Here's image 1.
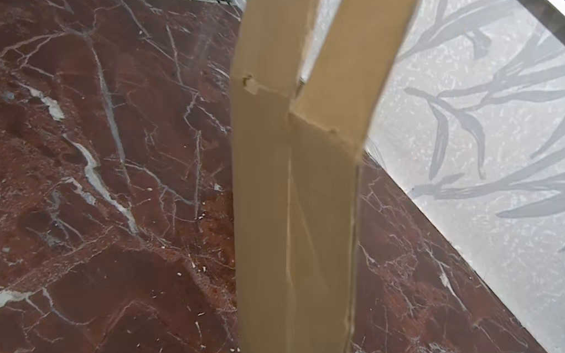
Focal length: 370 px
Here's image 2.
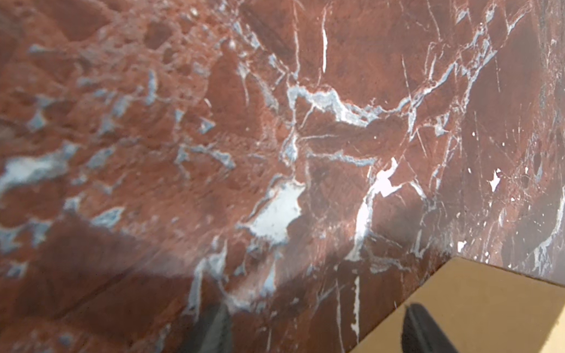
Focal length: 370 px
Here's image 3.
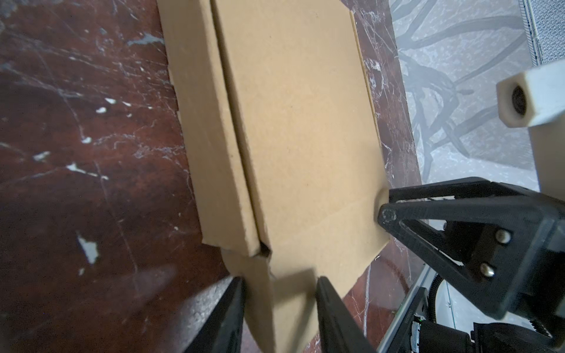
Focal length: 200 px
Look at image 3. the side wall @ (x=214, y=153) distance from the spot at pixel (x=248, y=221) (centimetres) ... 3.2
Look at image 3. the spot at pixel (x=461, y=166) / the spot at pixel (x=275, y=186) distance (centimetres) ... 58.6
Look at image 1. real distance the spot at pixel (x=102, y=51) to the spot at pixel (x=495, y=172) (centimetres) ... 64.1
